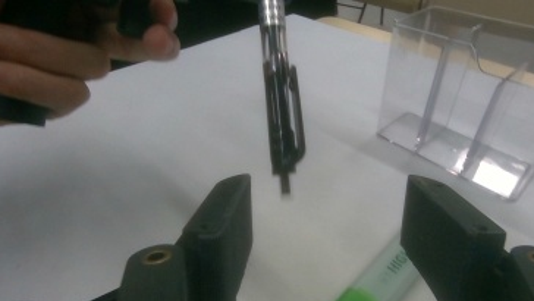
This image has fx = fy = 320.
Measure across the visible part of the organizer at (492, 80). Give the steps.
Actual span ≈ 12.0 cm
Edges: (474, 181), (506, 22)
Span in pixels = √((506 - 474)² + (181 - 22)²) = 162 px
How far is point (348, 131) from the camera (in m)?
0.307
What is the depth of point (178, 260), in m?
0.065
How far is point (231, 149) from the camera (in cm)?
29.0
